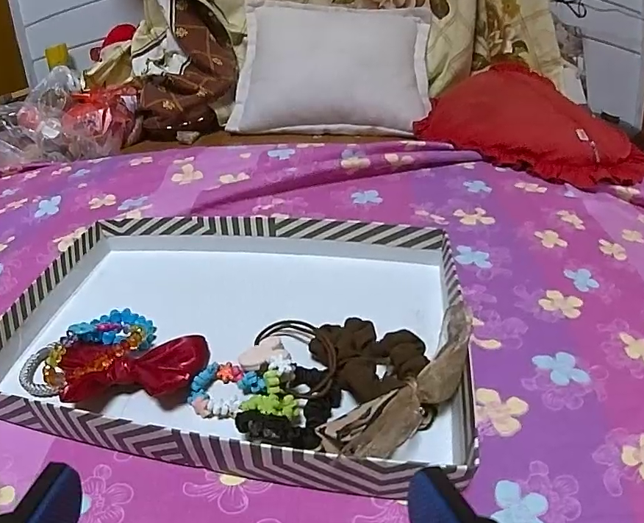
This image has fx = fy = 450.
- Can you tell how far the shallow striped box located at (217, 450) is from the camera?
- Around 201 millimetres.
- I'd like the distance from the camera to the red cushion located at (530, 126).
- That's 637 millimetres.
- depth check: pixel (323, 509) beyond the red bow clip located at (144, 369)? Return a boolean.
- False
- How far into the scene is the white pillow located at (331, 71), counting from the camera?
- Close to 866 millimetres.
